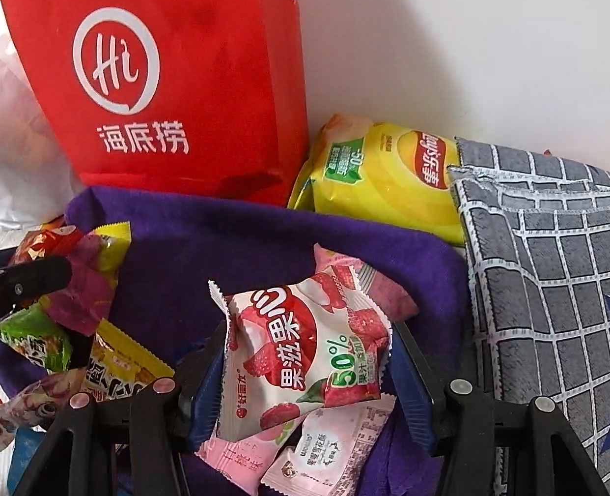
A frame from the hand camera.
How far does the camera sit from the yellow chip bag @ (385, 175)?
22.1 cm

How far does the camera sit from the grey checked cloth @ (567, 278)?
17.2 cm

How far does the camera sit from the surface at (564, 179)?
19.5 cm

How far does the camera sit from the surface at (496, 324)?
13.5 cm

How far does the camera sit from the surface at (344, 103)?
27.3 cm

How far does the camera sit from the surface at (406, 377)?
8.5 cm

